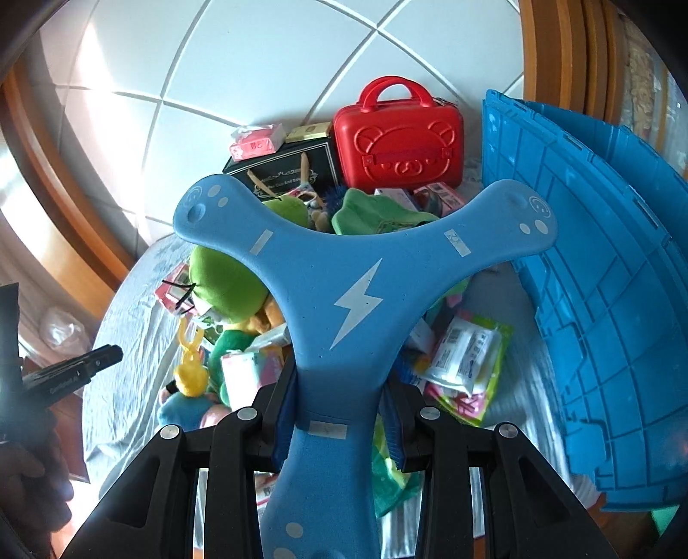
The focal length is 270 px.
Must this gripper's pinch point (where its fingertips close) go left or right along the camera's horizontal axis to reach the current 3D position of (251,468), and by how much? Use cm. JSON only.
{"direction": "left", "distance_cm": 2.7}

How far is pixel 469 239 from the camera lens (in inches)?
4.34

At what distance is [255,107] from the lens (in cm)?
52.8

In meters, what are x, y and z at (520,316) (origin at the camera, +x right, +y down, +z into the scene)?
(0.300, 0.039, 0.366)

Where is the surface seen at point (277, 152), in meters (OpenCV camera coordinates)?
(-0.139, -0.312, 0.522)

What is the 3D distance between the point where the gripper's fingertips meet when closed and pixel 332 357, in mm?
32

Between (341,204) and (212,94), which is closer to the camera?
(341,204)

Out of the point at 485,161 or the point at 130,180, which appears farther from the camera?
the point at 130,180

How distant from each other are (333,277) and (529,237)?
0.10 m

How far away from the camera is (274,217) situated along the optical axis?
0.436 feet

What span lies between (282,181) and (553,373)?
26.47 inches

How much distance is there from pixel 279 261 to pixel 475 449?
109 millimetres

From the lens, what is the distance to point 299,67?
46.3 centimetres

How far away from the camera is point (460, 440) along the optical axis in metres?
0.06

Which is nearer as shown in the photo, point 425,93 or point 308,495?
point 308,495

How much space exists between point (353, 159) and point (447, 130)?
21.7 centimetres

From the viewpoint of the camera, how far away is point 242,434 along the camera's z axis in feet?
0.22

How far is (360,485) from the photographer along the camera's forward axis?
0.263ft

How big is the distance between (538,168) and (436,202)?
0.863 ft

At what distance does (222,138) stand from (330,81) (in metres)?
0.32

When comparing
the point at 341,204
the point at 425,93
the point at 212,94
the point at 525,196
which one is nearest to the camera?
the point at 525,196

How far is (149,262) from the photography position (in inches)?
27.48

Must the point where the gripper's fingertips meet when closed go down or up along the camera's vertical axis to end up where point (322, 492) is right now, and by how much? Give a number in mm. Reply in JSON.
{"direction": "down", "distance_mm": 36}

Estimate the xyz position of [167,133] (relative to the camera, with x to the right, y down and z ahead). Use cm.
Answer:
(-46.6, -43.3, 50.9)

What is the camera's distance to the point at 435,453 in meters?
0.06

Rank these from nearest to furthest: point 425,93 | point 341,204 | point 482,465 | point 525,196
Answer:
point 482,465, point 525,196, point 341,204, point 425,93

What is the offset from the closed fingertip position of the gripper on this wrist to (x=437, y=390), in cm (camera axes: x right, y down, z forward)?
(12.1, 8.7, 17.2)
